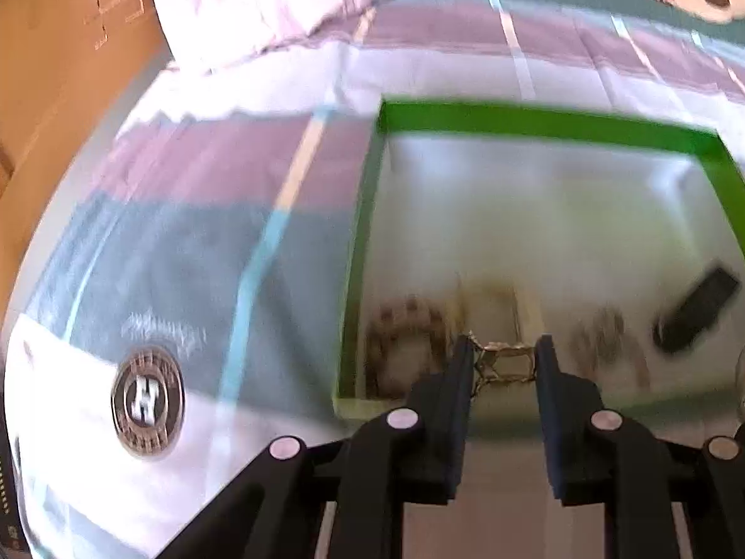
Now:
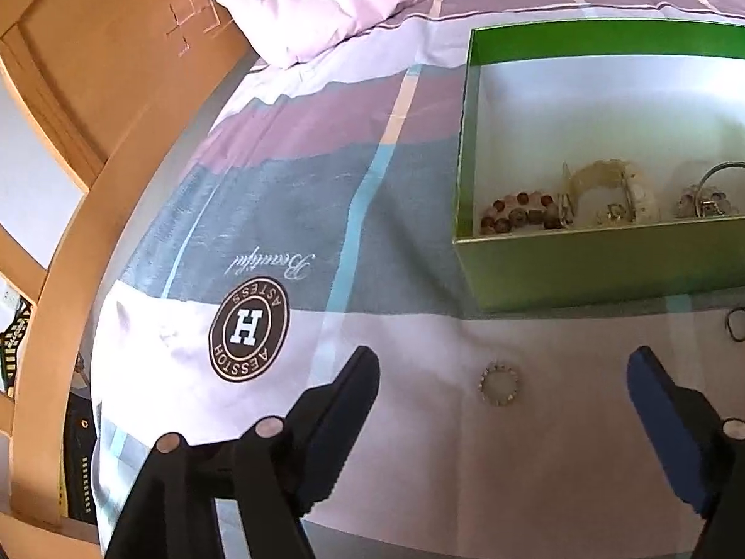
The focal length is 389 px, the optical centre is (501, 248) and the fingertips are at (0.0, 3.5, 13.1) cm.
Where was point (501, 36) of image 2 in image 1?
[413, 107]
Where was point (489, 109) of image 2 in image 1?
[390, 183]
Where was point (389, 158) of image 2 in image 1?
[282, 228]
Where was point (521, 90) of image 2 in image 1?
[428, 160]
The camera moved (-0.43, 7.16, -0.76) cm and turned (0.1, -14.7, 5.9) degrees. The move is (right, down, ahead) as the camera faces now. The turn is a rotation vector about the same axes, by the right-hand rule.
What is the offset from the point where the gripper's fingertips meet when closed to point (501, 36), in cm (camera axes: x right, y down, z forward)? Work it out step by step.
Match in image 1: (413, 107)
Lens distortion: too large to triangulate
Estimated depth ~ 27.1 cm
Right of the camera ~ 0.0 cm
Down from the camera ~ -16.6 cm
Offset = (right, down, depth) - fingertips = (0.0, -16.6, 27.1) - (0.0, 3.5, 13.1) = (0.0, -20.1, 14.0) cm
Is that point where the fingertips would close? no
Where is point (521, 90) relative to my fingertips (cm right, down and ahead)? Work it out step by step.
Match in image 1: (428, 160)
Lens distortion: too large to triangulate
Estimated depth ~ 31.2 cm
Right of the camera ~ 1.8 cm
Down from the camera ~ -13.5 cm
Offset = (right, down, depth) - fingertips = (1.8, -13.5, 31.2) - (0.0, 3.5, 13.1) = (1.8, -17.0, 18.1) cm
Is that point where the fingertips would close? no
